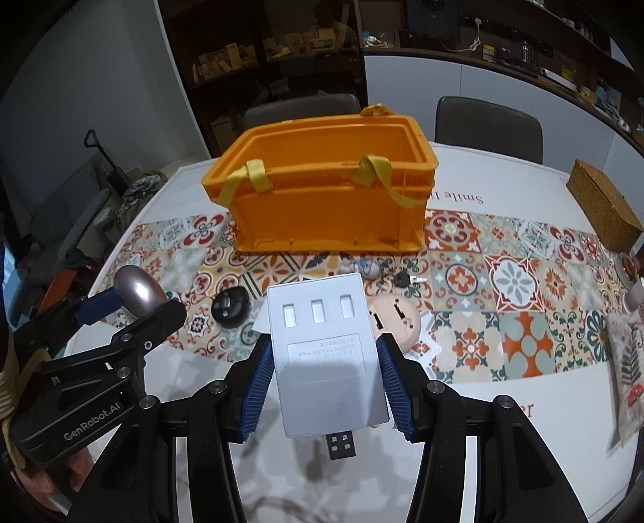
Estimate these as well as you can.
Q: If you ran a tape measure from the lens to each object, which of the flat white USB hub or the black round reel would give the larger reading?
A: The black round reel
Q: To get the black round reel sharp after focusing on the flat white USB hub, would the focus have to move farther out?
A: Yes
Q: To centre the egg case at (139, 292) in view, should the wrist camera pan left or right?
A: Left
